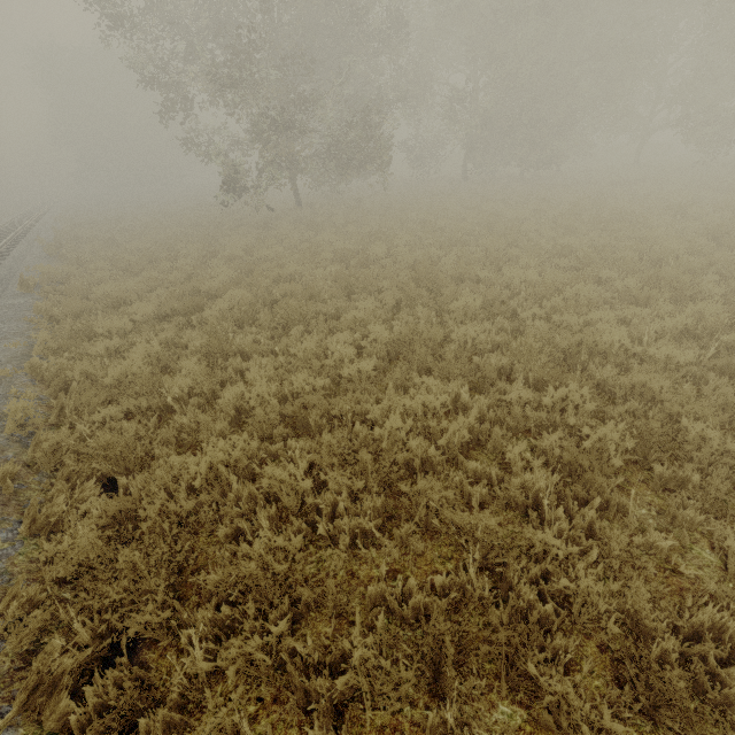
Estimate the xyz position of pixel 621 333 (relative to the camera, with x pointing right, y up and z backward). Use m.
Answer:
(3.95, 0.53, -5.71)

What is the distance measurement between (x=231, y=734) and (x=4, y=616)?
218cm

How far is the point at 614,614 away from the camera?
256 cm

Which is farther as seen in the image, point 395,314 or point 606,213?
point 606,213

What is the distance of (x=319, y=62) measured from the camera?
2009cm

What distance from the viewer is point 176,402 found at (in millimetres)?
5938

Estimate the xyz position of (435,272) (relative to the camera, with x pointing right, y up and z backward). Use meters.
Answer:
(1.72, 2.38, -9.25)

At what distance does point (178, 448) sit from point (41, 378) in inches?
146

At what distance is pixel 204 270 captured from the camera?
1197cm

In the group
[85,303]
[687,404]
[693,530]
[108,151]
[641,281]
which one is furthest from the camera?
[108,151]

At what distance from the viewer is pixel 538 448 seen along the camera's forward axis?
170 inches

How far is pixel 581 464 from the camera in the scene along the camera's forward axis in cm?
376

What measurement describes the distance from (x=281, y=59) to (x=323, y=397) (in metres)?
18.4

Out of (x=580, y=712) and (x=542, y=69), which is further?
(x=542, y=69)

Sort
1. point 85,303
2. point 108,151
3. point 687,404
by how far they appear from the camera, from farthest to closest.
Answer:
point 108,151
point 85,303
point 687,404

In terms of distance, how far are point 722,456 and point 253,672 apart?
4854 millimetres

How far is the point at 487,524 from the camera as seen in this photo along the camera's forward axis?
303 centimetres

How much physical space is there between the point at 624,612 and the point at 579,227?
1290 centimetres

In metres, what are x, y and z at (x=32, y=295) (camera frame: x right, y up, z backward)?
(-9.79, 2.10, -10.74)

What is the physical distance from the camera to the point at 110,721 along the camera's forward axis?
2516mm

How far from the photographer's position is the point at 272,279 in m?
10.6

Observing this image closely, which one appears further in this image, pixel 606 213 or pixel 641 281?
pixel 606 213
